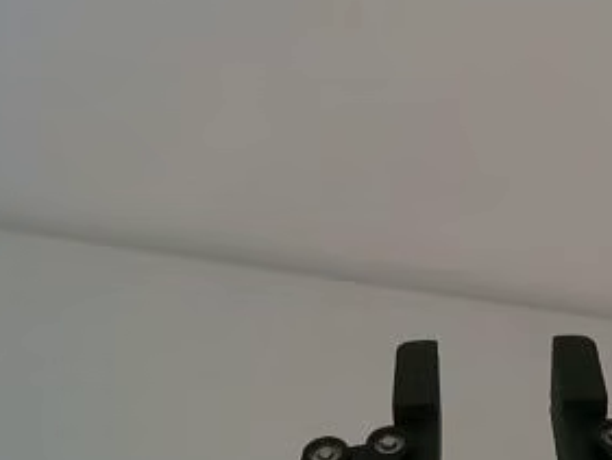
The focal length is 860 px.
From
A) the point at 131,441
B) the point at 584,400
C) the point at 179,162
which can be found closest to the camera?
the point at 584,400

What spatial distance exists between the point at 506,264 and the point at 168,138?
0.200 m

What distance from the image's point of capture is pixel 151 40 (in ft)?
1.562

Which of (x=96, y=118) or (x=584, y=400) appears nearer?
(x=584, y=400)

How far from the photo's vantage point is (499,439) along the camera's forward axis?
13.18 inches

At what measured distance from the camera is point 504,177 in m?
0.427

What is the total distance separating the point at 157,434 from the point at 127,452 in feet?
0.045

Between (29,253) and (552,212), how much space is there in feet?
0.911

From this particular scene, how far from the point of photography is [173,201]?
52.0 centimetres

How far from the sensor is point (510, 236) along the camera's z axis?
0.440m

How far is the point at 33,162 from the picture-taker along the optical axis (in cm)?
54.8

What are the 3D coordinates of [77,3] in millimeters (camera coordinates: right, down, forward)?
(-117, -118, 484)

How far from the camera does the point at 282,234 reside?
0.500 metres

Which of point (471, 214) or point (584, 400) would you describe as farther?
point (471, 214)

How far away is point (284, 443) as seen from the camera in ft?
1.120

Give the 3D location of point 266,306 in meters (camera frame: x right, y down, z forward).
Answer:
(-0.019, 0.039, 0.443)

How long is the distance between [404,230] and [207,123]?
121 mm

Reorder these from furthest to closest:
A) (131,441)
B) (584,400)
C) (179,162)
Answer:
(179,162) → (131,441) → (584,400)

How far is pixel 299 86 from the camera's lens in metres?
0.450

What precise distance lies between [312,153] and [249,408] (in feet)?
0.510

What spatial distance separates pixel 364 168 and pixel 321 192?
0.104ft

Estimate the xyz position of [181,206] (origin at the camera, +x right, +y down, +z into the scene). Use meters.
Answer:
(-0.070, -0.013, 0.519)

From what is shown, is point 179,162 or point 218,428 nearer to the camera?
point 218,428
